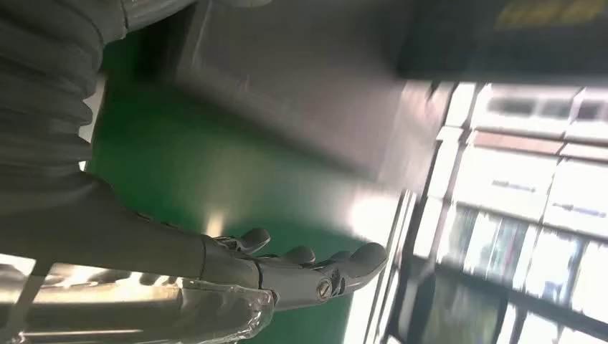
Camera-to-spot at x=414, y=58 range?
36.7cm
